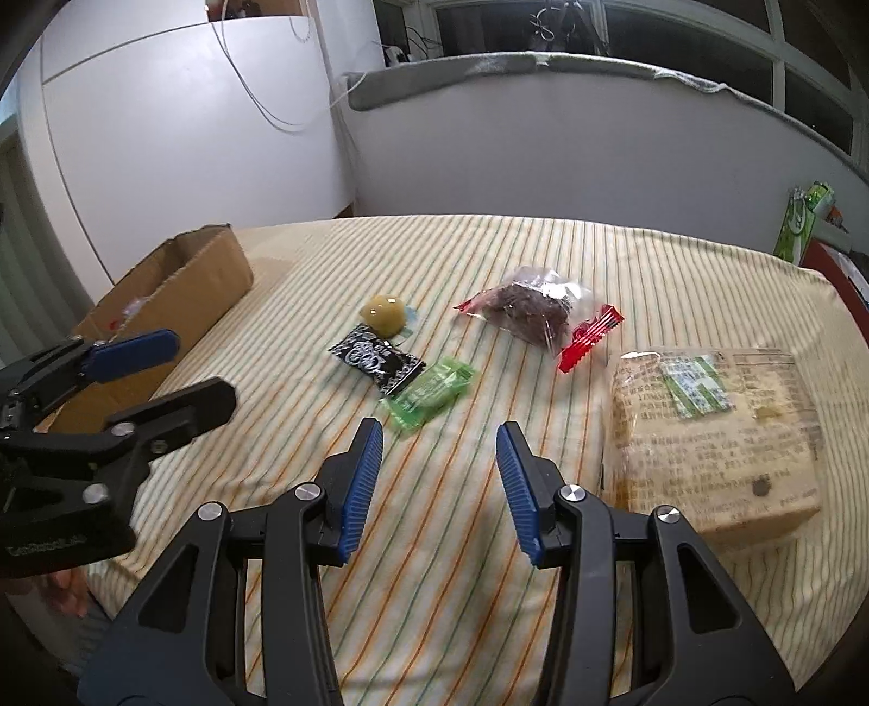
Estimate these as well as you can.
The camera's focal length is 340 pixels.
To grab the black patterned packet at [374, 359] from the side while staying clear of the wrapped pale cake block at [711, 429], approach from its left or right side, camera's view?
left
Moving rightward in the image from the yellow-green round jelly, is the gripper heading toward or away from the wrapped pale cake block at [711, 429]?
toward
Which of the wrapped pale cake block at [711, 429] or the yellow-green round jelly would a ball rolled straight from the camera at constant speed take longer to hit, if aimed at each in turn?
the yellow-green round jelly
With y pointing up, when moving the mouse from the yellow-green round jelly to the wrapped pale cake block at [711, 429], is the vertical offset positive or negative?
negative
